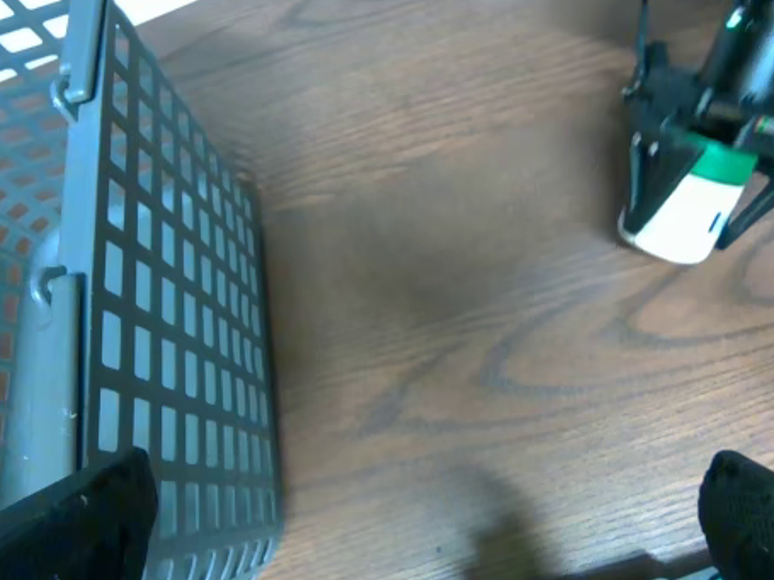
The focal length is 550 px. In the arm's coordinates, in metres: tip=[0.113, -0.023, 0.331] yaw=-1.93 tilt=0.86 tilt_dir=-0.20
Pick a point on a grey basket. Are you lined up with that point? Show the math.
Grey basket: pixel (75, 349)
Spot straight below the gripper: (507, 505)
Offset right in the image ~ -0.141 m
Offset up in the image ~ 0.048 m
Image right, in the arm's axes = (cos(yaw), sin(yaw)) = (cos(-1.93), sin(-1.93)) = (-0.352, -0.936)
Image up, in the arm's axes = (-sin(yaw), cos(yaw)) = (0.936, -0.352)
Move = offset right * image right + offset up * image up = -0.141 * (-0.352, -0.936) + 0.048 * (0.936, -0.352) = (0.095, 0.115) m
Target = tip + move = (0.113, -0.023) + (0.095, 0.115) = (0.208, 0.092) m
Length of the move = sqrt(0.095**2 + 0.115**2) = 0.149 m
Lined up (within 0.02 m)? 0.149 >= 0.02, so no
